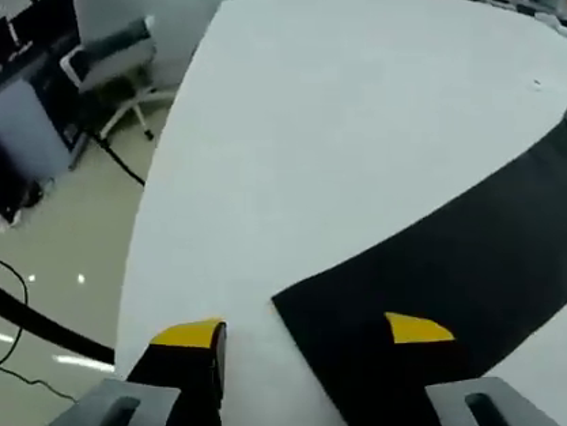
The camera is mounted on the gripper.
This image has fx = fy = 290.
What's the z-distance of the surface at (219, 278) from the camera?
Approx. 0.155 m
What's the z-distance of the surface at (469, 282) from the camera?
Approx. 0.131 m
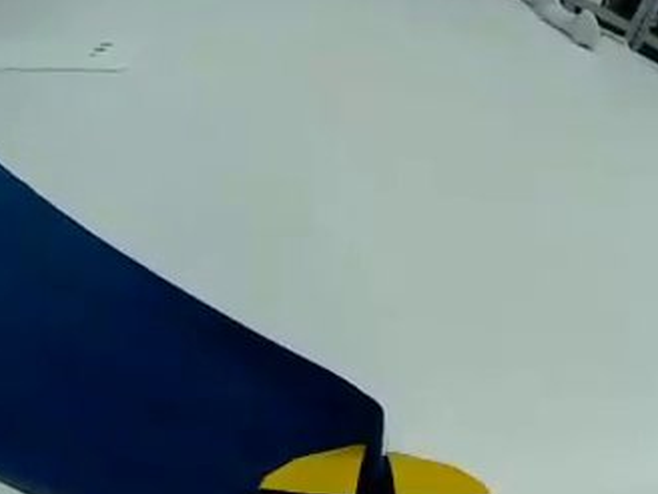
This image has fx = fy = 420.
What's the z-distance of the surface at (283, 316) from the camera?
Approx. 0.146 m
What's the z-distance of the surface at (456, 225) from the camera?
Approx. 0.189 m
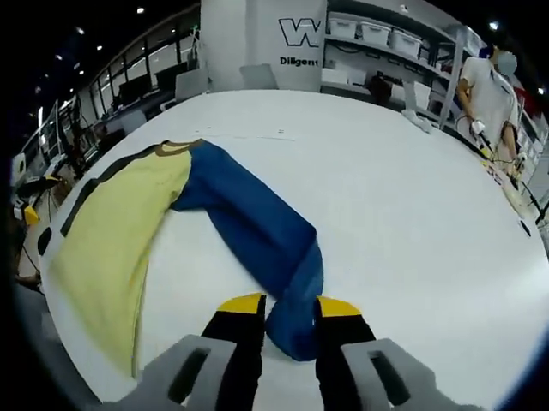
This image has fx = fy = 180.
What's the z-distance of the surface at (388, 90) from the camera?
Approx. 1.328 m
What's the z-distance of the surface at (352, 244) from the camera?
Approx. 0.192 m
